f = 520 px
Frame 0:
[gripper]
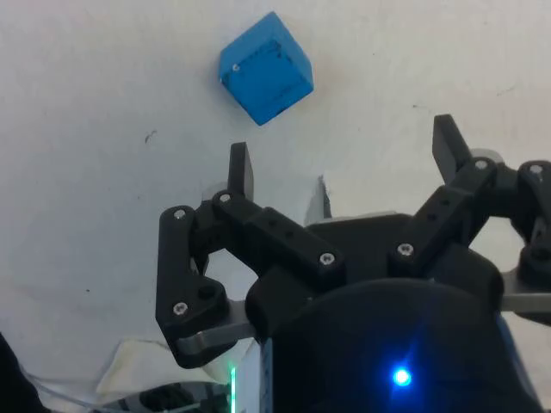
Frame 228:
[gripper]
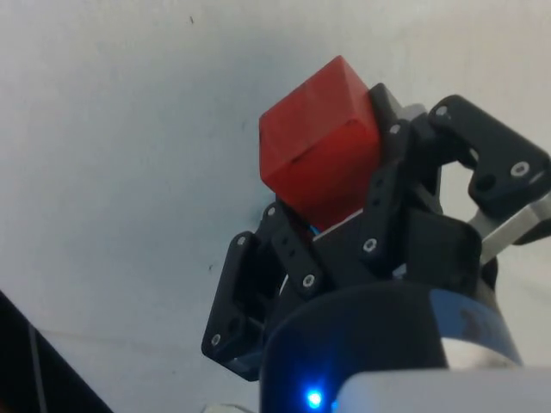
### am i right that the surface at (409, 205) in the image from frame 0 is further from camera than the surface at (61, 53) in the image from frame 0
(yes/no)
Yes

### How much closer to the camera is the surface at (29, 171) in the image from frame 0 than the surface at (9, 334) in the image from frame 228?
443 mm

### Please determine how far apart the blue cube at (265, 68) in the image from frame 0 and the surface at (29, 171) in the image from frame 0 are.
249 mm

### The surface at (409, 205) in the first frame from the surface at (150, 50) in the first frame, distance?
271 mm

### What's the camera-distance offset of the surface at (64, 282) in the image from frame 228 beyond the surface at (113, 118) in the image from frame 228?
138 mm

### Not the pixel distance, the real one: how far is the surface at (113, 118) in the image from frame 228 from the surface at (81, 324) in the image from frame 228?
289 mm

